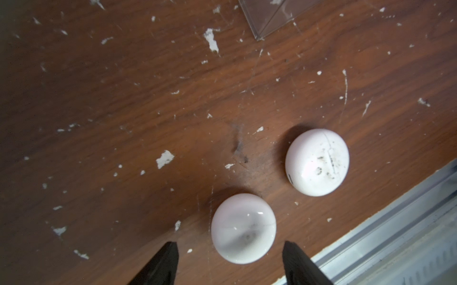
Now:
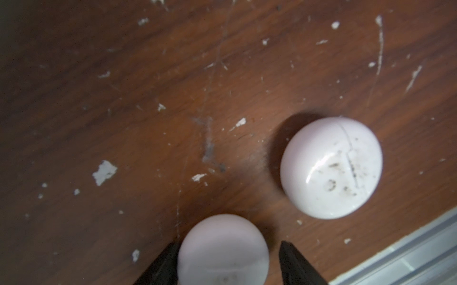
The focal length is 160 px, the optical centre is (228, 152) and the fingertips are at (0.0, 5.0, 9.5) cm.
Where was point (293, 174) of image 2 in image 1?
[294, 164]
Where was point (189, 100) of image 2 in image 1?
[228, 112]
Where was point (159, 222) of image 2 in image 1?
[198, 198]
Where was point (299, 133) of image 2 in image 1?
[297, 138]
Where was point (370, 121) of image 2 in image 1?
[341, 133]
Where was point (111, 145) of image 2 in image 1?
[172, 140]
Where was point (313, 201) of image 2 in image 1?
[308, 181]
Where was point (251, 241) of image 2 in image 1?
[264, 212]
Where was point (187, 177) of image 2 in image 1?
[221, 165]
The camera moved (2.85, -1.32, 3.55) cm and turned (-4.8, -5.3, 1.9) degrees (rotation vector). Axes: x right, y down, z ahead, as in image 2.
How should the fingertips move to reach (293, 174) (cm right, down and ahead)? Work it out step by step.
Same point in image 1: (294, 164)
Lens distortion: small
Without the rotation = (294, 164) rotated by (4.8, 5.3, -1.9) degrees = (312, 148)
Parallax in y = 148 − 174 = -26 px
Pixels from centre = 148 − 152 = -4 px
Depth = (focal length × move down − pixels from centre × move ahead) / parallax = (160 × (-1.32) − (-4) × 3.55) / (-26) = (-211.2 − (-14.2)) / (-26) = -197 / (-26) = 7.6 cm
Right of the camera = (x − centre x) × depth / focal length = (293 − 228) × 7.6 / 160 = 3.1 cm
Down from the camera = (y − centre y) × depth / focal length = (174 − 152) × 7.6 / 160 = 1.0 cm
From the fingertips = (right, down, depth) − fingertips = (3.1, 1.0, 7.6) − (0.0, 5.0, 9.5) = (3.1, -4.0, -1.9) cm
Between the fingers? no
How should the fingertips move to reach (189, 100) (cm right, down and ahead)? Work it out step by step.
Same point in image 1: (228, 112)
Lens distortion: small
Without the rotation = (228, 112) rotated by (4.8, 5.3, -1.9) degrees = (241, 97)
Parallax in x = 241 − 189 = 52 px
Pixels from centre = 241 − 228 = 13 px
Depth = (focal length × move right − pixels from centre × move ahead) / parallax = (160 × 2.85 − 13 × 3.55) / 52 = (456 − 46.15) / 52 = 409.85 / 52 = 7.9 cm
Right of the camera ≈ -1.9 cm
Down from the camera ≈ -2.4 cm
From the fingertips = (right, down, depth) − fingertips = (-1.9, -2.4, 7.9) − (0.0, 5.0, 9.5) = (-1.9, -7.4, -1.6) cm
Between the fingers? no
